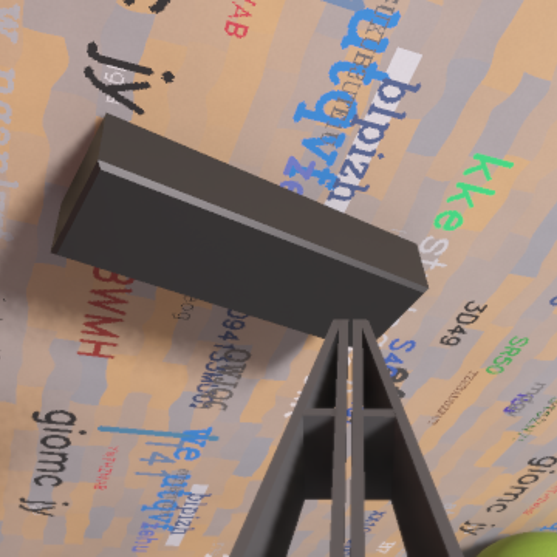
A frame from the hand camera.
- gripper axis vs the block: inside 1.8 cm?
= No
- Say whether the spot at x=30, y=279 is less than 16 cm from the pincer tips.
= Yes
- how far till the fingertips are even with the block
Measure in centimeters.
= 4.7
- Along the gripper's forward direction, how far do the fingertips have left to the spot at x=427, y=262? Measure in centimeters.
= 8.7
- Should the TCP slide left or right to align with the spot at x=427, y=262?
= right
